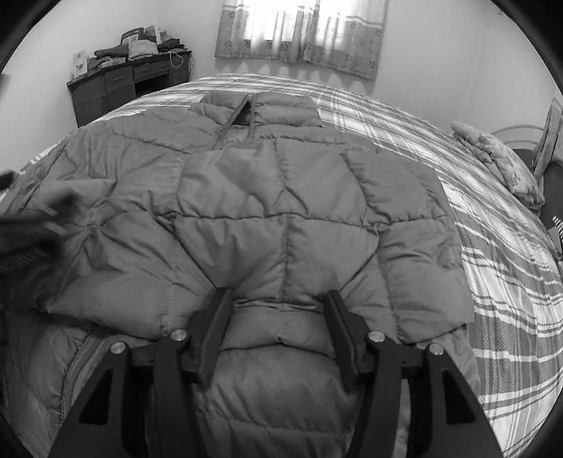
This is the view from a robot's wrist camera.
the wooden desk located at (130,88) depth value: 1.087 m
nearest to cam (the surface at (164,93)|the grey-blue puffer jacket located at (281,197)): the grey-blue puffer jacket located at (281,197)
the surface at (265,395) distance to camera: 0.068 m
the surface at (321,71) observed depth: 1.499 m
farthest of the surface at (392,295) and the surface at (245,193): the surface at (245,193)
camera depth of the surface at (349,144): 0.233 m
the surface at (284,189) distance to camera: 0.135 m
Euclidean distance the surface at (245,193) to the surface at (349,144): 0.171 m
